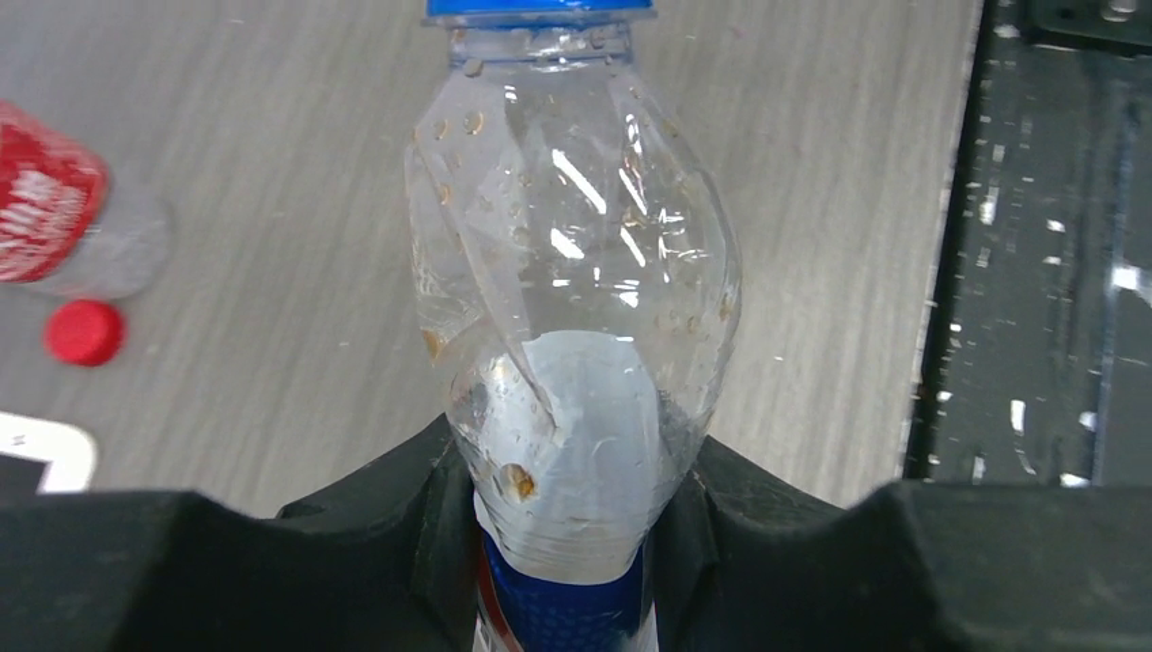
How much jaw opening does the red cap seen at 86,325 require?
Around 3.4 centimetres.
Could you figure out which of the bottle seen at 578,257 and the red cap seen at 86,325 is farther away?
The red cap.
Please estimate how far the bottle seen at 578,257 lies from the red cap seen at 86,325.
Around 30.3 centimetres.
